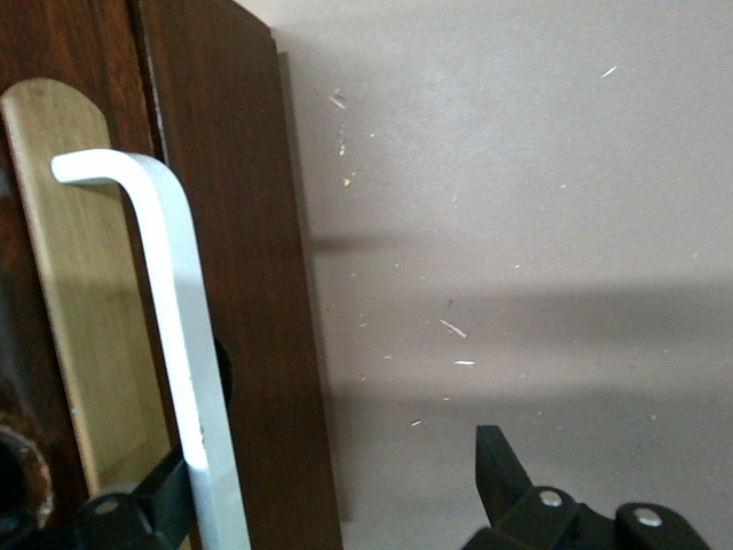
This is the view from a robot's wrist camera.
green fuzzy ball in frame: False.
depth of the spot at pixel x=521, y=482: 4.5 inches.
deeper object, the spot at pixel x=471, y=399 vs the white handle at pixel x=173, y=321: The spot at pixel x=471, y=399.
